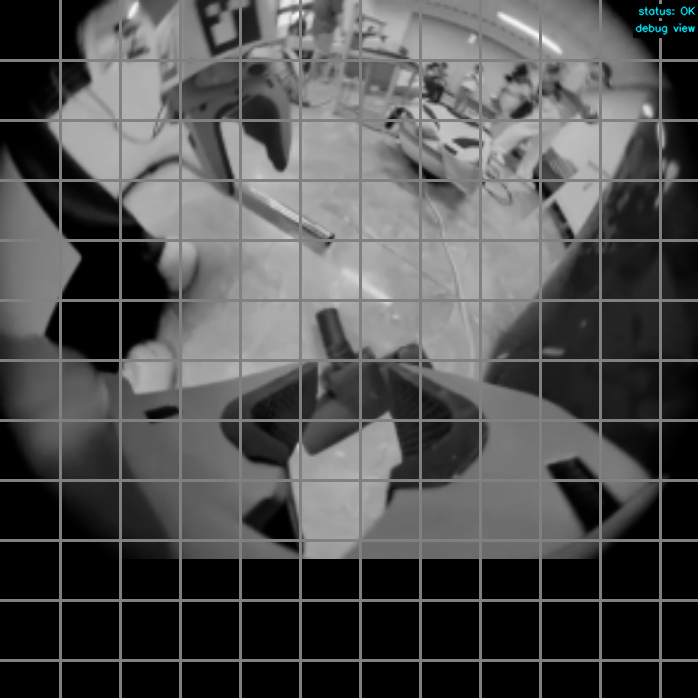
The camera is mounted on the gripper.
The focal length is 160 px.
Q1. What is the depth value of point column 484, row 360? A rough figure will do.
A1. 30 cm

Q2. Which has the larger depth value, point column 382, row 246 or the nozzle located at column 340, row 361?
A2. Point column 382, row 246

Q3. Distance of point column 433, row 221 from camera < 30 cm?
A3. No

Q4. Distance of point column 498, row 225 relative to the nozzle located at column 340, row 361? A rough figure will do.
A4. 80 cm

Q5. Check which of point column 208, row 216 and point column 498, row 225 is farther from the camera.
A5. Point column 498, row 225

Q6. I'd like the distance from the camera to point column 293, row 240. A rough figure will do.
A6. 35 cm

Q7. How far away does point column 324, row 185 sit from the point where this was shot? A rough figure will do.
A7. 44 cm

